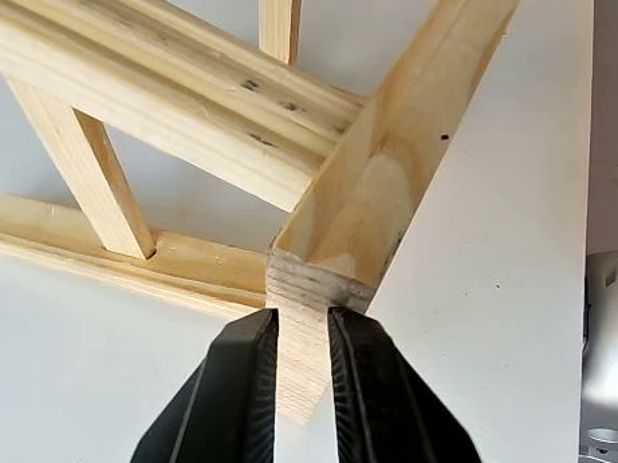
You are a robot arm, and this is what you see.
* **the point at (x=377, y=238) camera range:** 9.7 centimeters.
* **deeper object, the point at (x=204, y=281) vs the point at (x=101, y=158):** The point at (x=204, y=281).
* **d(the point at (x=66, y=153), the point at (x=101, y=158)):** 1.2 centimeters.
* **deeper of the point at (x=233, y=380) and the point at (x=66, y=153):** The point at (x=66, y=153).
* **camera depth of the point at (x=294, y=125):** 11.7 centimeters.
